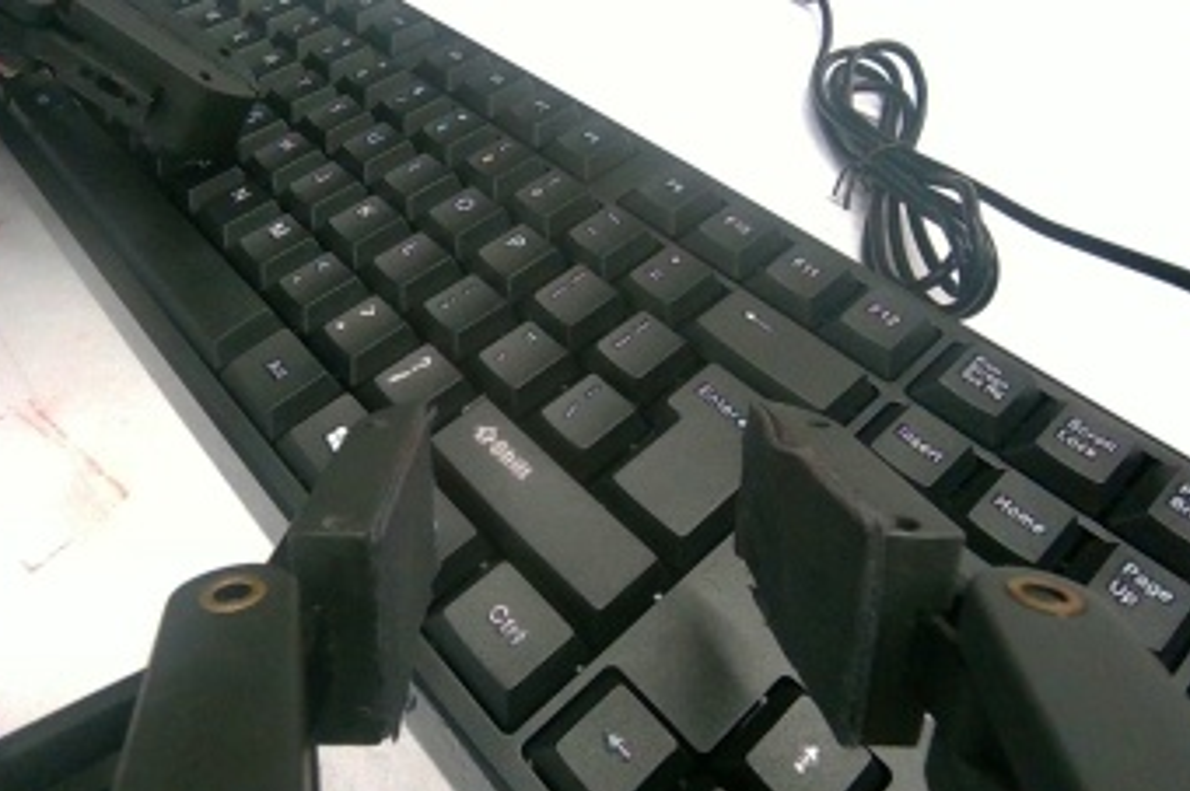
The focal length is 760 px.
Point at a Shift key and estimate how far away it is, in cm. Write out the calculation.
Location: (509, 484)
Endpoints: (449, 425), (635, 610)
Span in pixels = sqrt((635 - 449)^2 + (610 - 425)^2) = 262 px
Real span: about 4.7 cm
Depth = focal length * real span / span in pixels = 760 * 4.7 / 262 = 13.6 cm
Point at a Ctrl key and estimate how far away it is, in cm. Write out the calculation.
Location: (502, 638)
Endpoints: (467, 593), (549, 694)
Span in pixels = sqrt((549 - 467)^2 + (694 - 593)^2) = 130 px
Real span: about 2.0 cm
Depth = focal length * real span / span in pixels = 760 * 2.0 / 130 = 11.7 cm
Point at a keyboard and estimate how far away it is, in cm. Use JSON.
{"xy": [442, 246], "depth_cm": 17.7}
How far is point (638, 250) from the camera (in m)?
0.170
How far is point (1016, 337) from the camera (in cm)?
17.8
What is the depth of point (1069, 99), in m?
0.237
